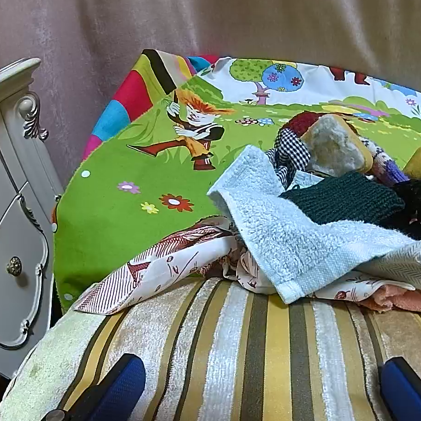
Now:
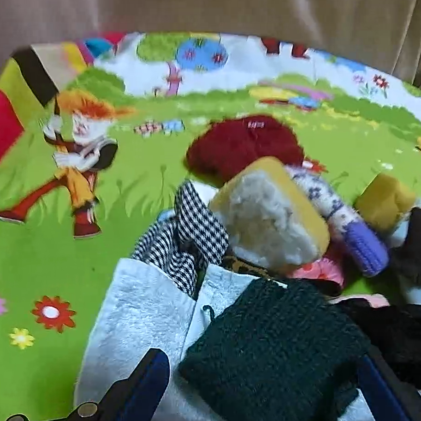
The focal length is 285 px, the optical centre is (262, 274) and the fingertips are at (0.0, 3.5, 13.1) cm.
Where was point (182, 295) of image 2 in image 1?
[280, 181]
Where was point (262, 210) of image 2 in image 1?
[330, 135]
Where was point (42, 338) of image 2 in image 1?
[165, 211]
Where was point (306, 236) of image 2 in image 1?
[357, 150]
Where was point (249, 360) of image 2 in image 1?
[322, 195]
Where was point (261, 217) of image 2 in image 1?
[330, 140]
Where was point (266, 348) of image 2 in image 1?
[331, 192]
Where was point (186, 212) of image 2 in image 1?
[284, 141]
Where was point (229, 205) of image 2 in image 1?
[311, 137]
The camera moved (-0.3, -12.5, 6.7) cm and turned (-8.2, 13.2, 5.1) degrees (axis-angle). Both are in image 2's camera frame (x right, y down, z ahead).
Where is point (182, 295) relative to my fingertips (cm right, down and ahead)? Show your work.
In image 1: (280, 181)
Lens distortion: small
Corrected for the turn = (280, 181) rotated by (8.2, -13.2, -5.1) degrees = (202, 133)
Parallax in y = 133 - 295 = -162 px
Pixels from centre = 133 - 274 = -141 px
Depth = (focal length · move down - pixels from centre · move ahead) / parallax = (285 · (-12.5) - (-141) · 6.7) / (-162) = (-3562.5 - (-944.7)) / (-162) = -2617.8 / (-162) = 16.2 cm
Right of the camera = (x - centre x) · depth / focal length = (182 - 262) · 16.2 / 285 = -4.5 cm
Down from the camera = (y - centre y) · depth / focal length = (295 - 274) · 16.2 / 285 = 1.2 cm
From the fingertips = (right, down, depth) - fingertips = (-4.5, 1.2, 16.2) - (0.0, 3.5, 13.1) = (-4.5, -2.3, 3.1) cm
Would closing now pinch that exact spot? no
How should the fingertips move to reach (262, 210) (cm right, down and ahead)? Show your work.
In image 1: (330, 135)
Lens distortion: too large to triangulate
Estimated depth ≈ 14.4 cm
Right of the camera = (x - centre x) · depth / focal length = (262 - 262) · 14.4 / 285 = 0.0 cm
Down from the camera = (y - centre y) · depth / focal length = (210 - 274) · 14.4 / 285 = -3.2 cm
From the fingertips = (right, down, depth) - fingertips = (0.0, -3.2, 14.4) - (0.0, 3.5, 13.1) = (0.0, -6.7, 1.3) cm
Would closing now pinch that exact spot? no
